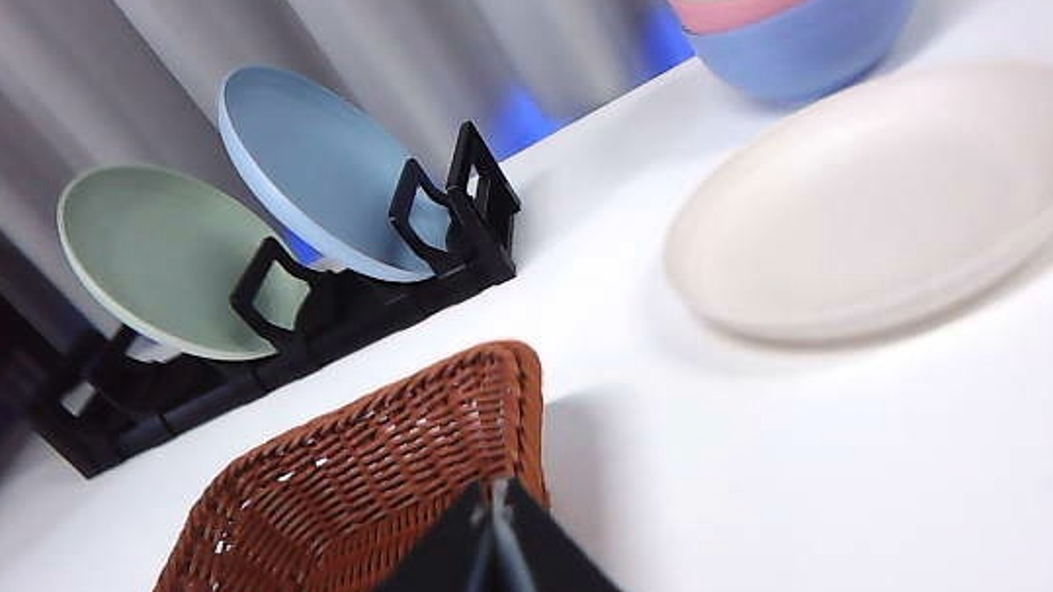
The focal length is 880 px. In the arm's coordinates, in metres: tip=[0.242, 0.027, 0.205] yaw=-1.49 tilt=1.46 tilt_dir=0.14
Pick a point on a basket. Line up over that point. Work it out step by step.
Basket: at (319, 510)
Going straight down, the gripper lands: below the picture
Gap right in the picture ~ -0.174 m
Gap up in the picture ~ 0.257 m
Picture right, in the arm's axes = (cos(yaw), sin(yaw)) = (cos(-1.49), sin(-1.49)) = (0.081, -0.997)
Picture up, in the arm's axes = (-sin(yaw), cos(yaw)) = (0.997, 0.081)
Move = gap right * picture right + gap up * picture up = -0.174 * (0.081, -0.997) + 0.257 * (0.997, 0.081) = (0.242, 0.194) m
Target = tip + move = (0.242, 0.027) + (0.242, 0.194) = (0.484, 0.221) m
Length of the move = sqrt(0.242**2 + 0.194**2) = 0.310 m
Lined up before moving (within 0.02 m)? 0.310 >= 0.02, so no
